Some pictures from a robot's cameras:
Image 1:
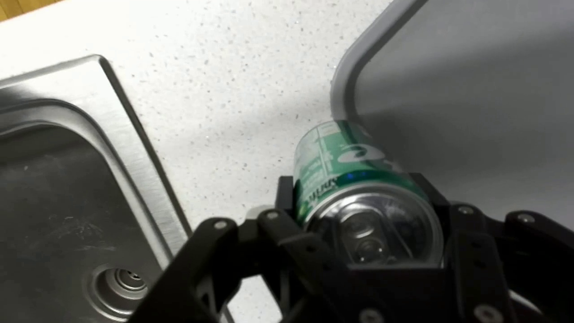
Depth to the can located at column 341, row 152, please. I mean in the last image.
15.4 cm
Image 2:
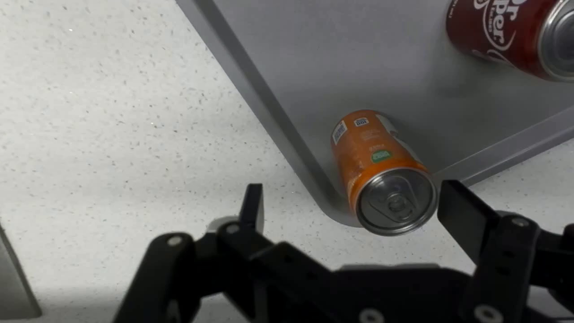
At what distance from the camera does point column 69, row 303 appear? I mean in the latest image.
39.0 cm
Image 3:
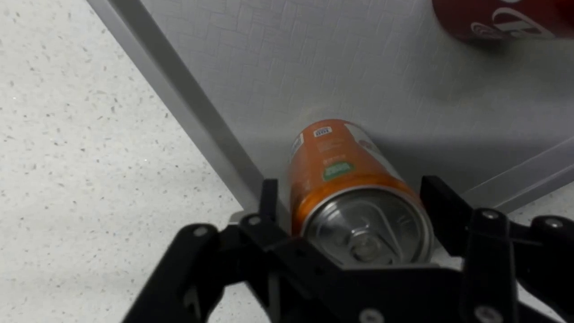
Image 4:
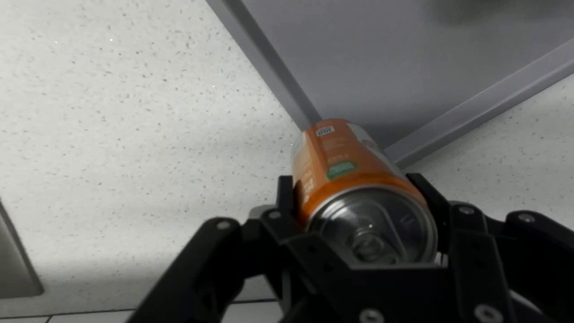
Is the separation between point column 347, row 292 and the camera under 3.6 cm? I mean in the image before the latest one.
no
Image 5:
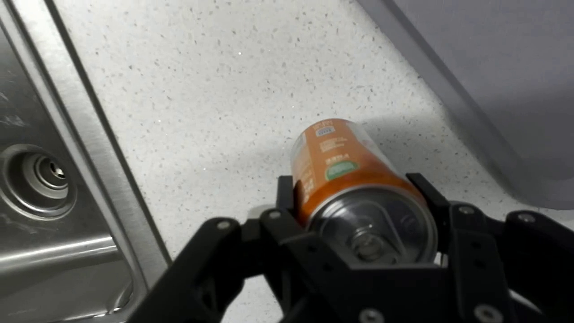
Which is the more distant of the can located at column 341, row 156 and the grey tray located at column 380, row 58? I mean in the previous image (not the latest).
the grey tray
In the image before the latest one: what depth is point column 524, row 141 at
32.0 cm
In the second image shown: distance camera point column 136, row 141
29.9 cm
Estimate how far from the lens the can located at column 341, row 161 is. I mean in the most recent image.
14.7 cm
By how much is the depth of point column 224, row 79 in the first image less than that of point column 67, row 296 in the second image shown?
11.7 cm
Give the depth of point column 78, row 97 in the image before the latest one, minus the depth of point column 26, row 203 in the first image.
-8.0 cm
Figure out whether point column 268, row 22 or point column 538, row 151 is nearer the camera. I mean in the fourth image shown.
point column 268, row 22
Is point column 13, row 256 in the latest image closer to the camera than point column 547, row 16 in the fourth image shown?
no
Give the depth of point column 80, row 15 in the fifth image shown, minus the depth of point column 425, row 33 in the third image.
4.9 cm
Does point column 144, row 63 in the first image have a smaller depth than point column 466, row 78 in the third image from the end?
no
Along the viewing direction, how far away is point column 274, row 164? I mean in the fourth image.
32.4 cm
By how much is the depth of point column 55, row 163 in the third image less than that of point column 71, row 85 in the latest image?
4.2 cm
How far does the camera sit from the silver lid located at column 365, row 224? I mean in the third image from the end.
13.1 cm
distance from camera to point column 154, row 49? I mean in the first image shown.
26.2 cm
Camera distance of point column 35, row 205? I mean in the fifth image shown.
48.2 cm
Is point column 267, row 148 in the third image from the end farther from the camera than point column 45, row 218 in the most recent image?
no
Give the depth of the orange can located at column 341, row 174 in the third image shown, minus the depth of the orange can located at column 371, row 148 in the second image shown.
-8.6 cm
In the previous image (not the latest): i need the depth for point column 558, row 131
31.6 cm
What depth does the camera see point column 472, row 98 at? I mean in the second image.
28.9 cm
